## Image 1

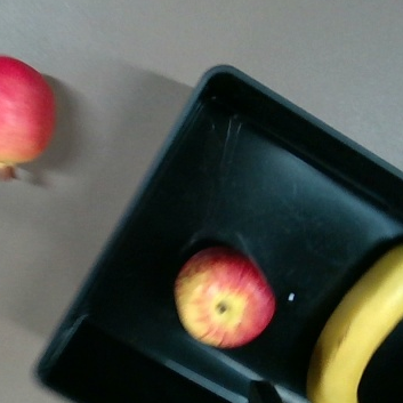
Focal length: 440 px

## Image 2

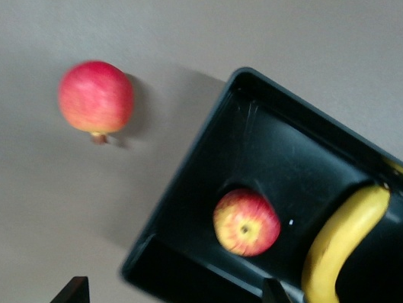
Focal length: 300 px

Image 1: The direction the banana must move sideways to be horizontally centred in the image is left.
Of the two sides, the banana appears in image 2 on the right.
